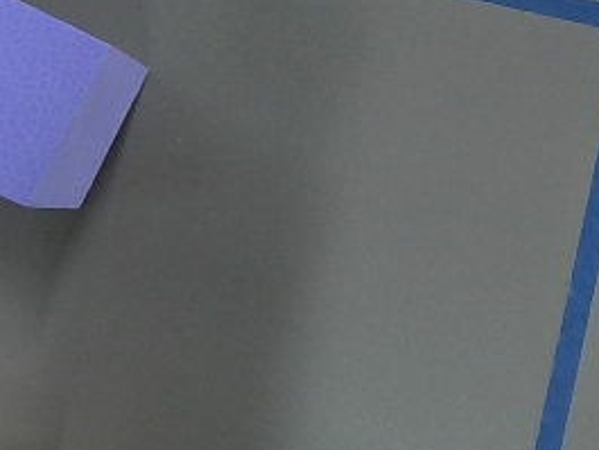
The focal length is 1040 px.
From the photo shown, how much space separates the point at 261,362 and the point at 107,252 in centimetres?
7.4

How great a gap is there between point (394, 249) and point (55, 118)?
0.14 metres

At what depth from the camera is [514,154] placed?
406 millimetres

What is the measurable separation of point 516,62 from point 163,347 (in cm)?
17.8

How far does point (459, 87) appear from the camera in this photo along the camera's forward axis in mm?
406

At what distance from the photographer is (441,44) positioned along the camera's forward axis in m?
0.41

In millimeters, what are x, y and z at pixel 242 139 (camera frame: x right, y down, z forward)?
(-22, -34, 413)

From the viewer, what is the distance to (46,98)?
0.35 m

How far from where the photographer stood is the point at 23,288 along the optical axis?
0.42m

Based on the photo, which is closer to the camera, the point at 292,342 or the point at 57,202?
the point at 57,202

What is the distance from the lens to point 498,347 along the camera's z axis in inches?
16.08

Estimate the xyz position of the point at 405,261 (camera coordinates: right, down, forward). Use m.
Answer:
(0.042, 0.014, 0.410)

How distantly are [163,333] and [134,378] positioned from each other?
0.02 m

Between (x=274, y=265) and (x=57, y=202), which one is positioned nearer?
(x=57, y=202)

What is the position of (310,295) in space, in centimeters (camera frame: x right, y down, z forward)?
(0.5, 2.7, 41.3)

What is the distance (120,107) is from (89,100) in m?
0.04

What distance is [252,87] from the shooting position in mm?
412

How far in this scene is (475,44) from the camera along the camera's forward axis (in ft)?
1.33

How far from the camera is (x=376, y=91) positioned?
0.41 meters

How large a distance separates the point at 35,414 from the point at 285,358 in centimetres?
9.9
